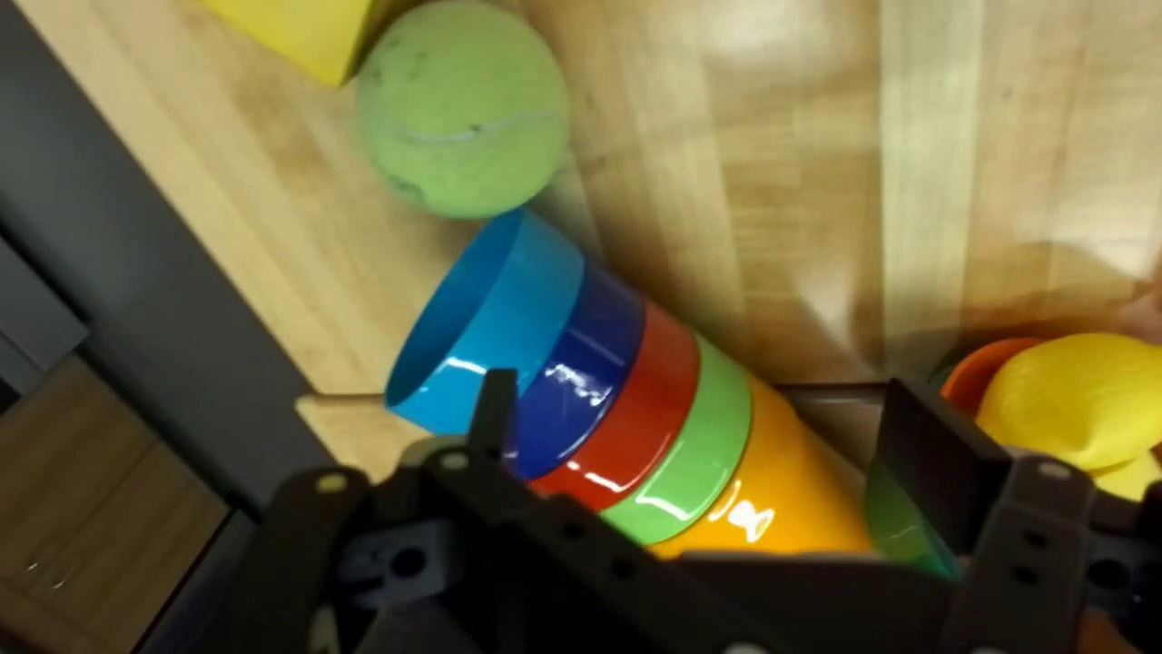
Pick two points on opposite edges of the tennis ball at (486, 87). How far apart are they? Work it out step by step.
Actual span ≈ 5.9 cm
Opposite edges: (391, 183), (539, 35)
Apparent span = √((539 − 391)² + (183 − 35)²) = 209 px
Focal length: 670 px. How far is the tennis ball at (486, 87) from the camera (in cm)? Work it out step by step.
Distance from the camera = focal length × actual span ÷ apparent span = 670 × 5.9 ÷ 209 = 18.9 cm
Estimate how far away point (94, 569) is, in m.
2.055
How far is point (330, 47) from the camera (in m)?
0.181
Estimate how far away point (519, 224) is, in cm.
23.1
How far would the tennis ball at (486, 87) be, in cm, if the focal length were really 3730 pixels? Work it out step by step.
Distance from the camera = focal length × actual span ÷ apparent span = 3730 × 5.9 ÷ 209 = 105.3 cm
